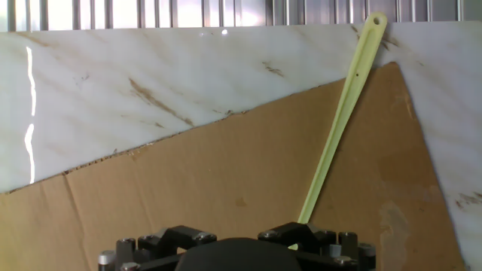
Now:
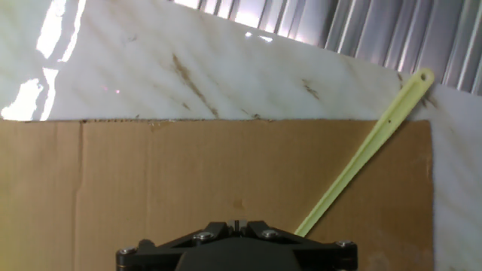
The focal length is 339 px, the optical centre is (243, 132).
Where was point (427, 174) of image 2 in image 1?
[410, 113]
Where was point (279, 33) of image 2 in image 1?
[225, 25]
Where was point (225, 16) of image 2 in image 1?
[168, 24]
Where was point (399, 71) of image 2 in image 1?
[352, 23]
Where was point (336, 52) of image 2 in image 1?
[285, 25]
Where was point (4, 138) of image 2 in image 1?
out of view
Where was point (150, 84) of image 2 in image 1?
[117, 116]
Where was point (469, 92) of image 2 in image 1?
[425, 20]
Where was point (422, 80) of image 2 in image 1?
[376, 24]
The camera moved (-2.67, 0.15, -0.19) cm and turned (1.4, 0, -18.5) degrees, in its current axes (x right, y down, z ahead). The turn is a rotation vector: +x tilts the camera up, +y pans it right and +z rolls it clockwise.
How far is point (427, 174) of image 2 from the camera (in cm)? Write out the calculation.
Same point in image 1: (410, 113)
Lens distortion: small
Without the rotation = (410, 113) rotated by (-1.4, 0, 18.5) degrees = (406, 175)
Disparity in x = 406 − 427 = -21 px
Pixels from centre = 406 − 243 = 163 px
Depth = (focal length × move right − pixels from centre × move ahead) / disparity = (339 × (-2.67) − 163 × (-0.19)) / (-21) = (-905.13 − (-30.97)) / (-21) = -874.16 / (-21) = 41.6 cm
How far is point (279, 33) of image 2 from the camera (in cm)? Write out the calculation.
Same point in image 1: (225, 25)
Lens distortion: small
Without the rotation = (225, 25) rotated by (-1.4, 0, 18.5) degrees = (258, 34)
Disparity in x = 258 − 279 = -21 px
Pixels from centre = 258 − 243 = 15 px
Depth = (focal length × move right − pixels from centre × move ahead) / disparity = (339 × (-2.67) − 15 × (-0.19)) / (-21) = (-905.13 − (-2.85)) / (-21) = -902.28 / (-21) = 43.0 cm
